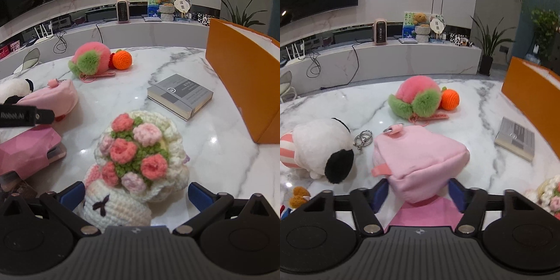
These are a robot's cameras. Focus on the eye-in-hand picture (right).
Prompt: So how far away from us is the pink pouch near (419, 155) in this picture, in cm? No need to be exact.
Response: 15 cm

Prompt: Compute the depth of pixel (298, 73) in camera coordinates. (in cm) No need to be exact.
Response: 98 cm

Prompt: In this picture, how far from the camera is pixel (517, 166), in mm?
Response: 232 mm

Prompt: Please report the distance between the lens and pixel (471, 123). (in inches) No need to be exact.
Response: 12 in

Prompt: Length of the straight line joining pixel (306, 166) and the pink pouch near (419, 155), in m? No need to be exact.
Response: 0.14 m

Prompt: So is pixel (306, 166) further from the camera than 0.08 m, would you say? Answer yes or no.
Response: Yes

